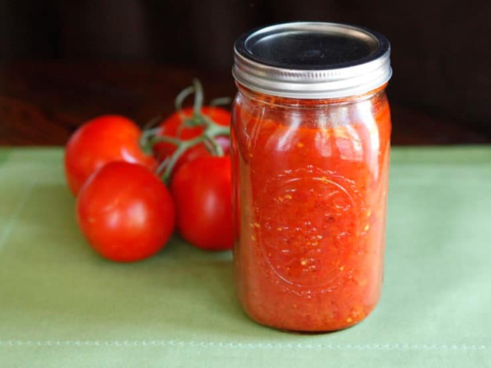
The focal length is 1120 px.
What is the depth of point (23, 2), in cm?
101.3
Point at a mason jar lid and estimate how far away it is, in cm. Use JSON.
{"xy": [312, 60], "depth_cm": 65.3}
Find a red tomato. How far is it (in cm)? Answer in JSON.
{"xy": [125, 211], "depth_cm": 76.5}
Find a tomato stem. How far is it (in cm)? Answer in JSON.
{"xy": [188, 122], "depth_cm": 85.0}
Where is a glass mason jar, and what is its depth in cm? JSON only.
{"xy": [311, 174], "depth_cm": 65.7}
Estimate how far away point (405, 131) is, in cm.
97.6
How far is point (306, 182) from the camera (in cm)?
66.0
